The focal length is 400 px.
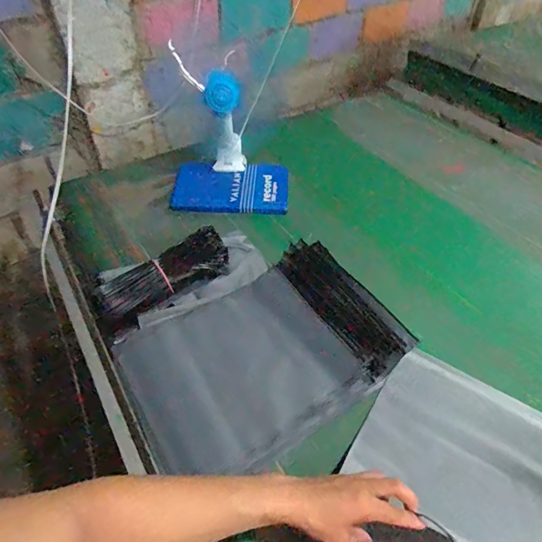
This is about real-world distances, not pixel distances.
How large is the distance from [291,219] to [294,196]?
60mm

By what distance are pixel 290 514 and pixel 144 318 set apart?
0.429 m

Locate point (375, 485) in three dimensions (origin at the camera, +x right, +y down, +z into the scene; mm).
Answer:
(121, 249, 471)

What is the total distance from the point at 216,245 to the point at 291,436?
407 mm

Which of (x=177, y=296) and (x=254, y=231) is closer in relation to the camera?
(x=177, y=296)

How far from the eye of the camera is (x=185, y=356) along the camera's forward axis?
2.422 feet

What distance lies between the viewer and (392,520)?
46.0 centimetres

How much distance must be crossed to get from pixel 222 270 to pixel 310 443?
0.377m

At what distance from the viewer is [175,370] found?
722 millimetres

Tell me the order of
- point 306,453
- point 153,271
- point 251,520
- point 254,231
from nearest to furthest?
1. point 251,520
2. point 306,453
3. point 153,271
4. point 254,231

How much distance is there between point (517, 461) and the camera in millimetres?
616

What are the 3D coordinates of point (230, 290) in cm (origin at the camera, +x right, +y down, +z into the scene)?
(-8.1, 3.8, 81.2)

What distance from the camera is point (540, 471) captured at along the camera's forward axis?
0.599 m

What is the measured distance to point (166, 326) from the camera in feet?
2.469

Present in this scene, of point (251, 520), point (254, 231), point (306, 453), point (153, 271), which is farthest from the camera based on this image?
point (254, 231)

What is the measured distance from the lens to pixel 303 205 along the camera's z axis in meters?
1.044

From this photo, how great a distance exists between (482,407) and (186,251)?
0.604 meters

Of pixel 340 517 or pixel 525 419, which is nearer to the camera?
pixel 340 517

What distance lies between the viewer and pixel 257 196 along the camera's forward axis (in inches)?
40.76

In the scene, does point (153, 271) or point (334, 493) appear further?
point (153, 271)

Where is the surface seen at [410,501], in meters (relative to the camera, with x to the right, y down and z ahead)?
(0.162, 0.268, 0.472)

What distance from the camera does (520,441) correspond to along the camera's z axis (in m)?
0.628

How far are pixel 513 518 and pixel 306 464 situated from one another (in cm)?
29.3
